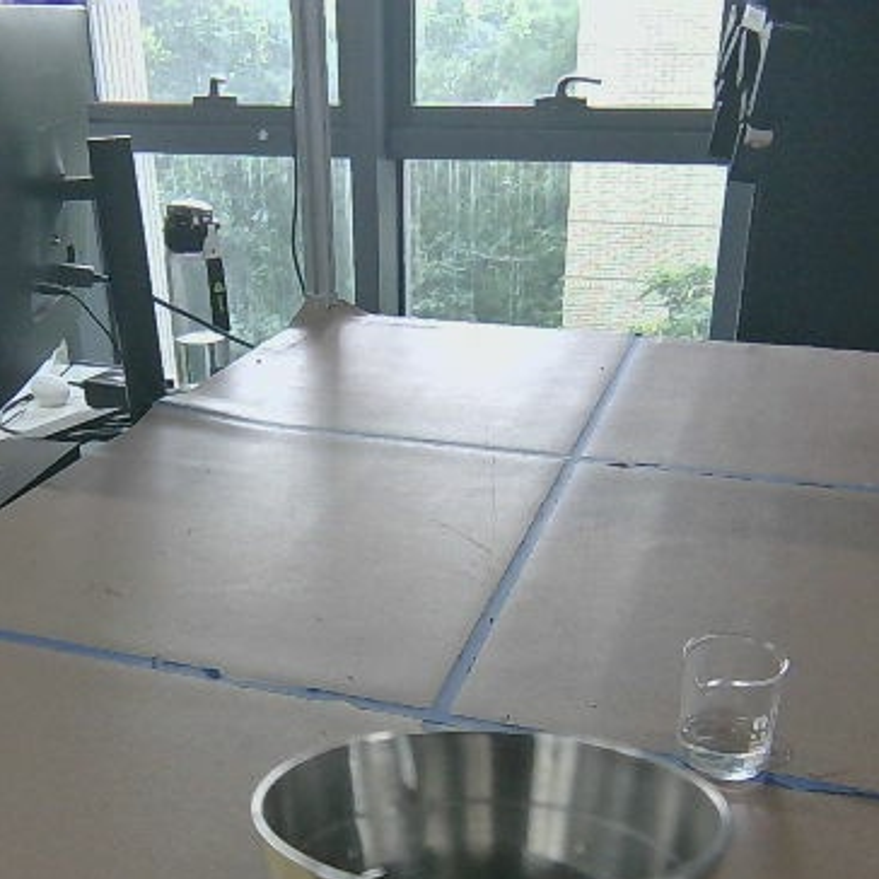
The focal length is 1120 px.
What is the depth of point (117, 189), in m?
1.070
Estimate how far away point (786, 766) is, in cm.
57.0
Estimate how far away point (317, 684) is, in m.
0.644
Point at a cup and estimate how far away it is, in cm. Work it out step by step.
Position in the image: (730, 689)
Endpoints: (682, 704), (776, 711)
Size in pixels = √((776 − 682)² + (711 − 704)²) = 94 px
True size ≈ 4.5 cm
Distance = focal length × true size / size in pixels = 1120 × 4.5 / 94 = 53.6 cm
